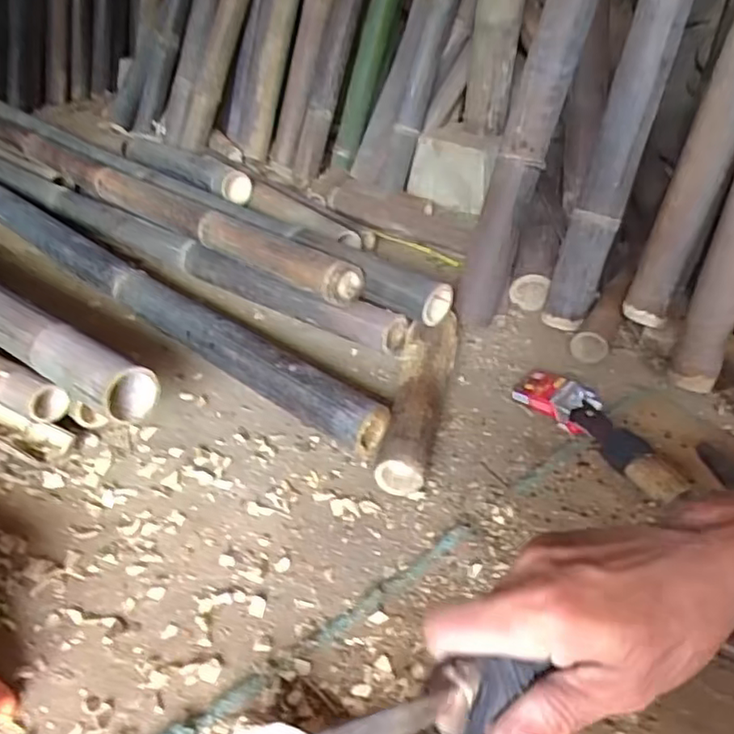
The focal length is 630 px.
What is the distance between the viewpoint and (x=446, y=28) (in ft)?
4.377

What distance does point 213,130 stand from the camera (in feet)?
5.517

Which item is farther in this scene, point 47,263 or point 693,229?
point 47,263

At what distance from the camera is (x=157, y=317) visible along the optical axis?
0.947 metres

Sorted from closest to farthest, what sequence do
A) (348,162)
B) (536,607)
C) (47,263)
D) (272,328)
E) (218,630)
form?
(536,607) → (218,630) → (272,328) → (47,263) → (348,162)

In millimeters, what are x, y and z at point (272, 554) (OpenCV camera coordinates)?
(-100, 198, 662)

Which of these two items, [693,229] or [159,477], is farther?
[693,229]

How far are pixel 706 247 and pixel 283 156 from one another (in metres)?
1.085

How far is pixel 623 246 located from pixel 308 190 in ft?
2.320

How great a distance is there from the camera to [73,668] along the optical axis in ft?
1.817

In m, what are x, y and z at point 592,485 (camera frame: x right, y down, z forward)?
(0.269, 0.141, 0.749)

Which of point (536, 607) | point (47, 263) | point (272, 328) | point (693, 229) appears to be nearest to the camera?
point (536, 607)

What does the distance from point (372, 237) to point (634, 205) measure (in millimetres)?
508

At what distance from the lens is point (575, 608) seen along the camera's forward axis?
274 millimetres

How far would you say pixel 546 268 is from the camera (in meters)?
1.136

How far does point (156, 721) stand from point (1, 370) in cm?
47.6

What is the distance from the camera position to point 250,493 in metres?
0.730

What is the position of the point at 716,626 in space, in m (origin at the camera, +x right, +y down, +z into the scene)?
(0.156, 0.116, 0.280)

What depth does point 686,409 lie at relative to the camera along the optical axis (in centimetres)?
87.1

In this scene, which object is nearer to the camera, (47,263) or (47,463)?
(47,463)

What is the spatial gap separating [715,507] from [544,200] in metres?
0.981

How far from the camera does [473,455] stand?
0.787 m

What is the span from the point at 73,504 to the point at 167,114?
139.6cm
